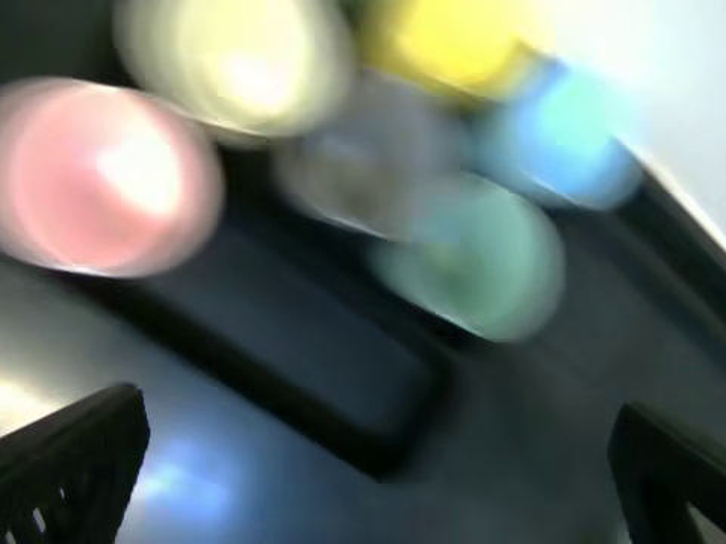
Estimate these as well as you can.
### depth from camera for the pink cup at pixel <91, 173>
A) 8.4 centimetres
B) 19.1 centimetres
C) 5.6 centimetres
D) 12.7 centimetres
B

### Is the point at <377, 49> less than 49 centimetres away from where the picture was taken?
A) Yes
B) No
A

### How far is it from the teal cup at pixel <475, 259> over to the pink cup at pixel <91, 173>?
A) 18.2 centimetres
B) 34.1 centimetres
A

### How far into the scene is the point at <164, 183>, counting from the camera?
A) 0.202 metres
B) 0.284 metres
A

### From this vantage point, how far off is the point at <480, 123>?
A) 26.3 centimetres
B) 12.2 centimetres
A

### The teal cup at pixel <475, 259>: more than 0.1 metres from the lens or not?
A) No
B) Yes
B

